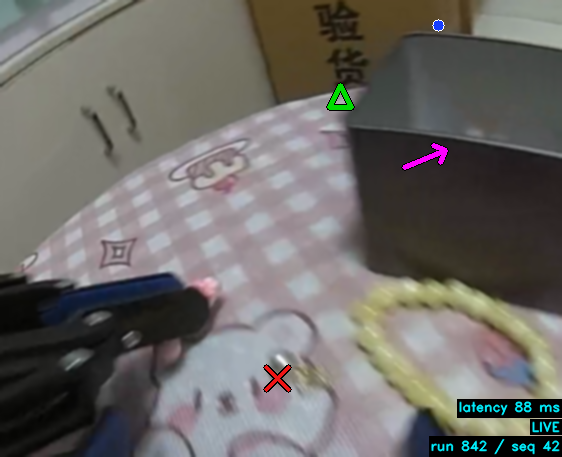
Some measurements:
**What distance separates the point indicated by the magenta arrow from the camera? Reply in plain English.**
12.4 centimetres.

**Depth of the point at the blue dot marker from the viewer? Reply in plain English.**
84.6 centimetres, roughly.

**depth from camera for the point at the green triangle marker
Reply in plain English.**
29.9 centimetres or so.

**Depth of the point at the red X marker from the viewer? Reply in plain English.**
It's roughly 15.2 centimetres from the lens.

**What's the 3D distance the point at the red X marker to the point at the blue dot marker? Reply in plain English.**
My estimate is 91.9 centimetres.

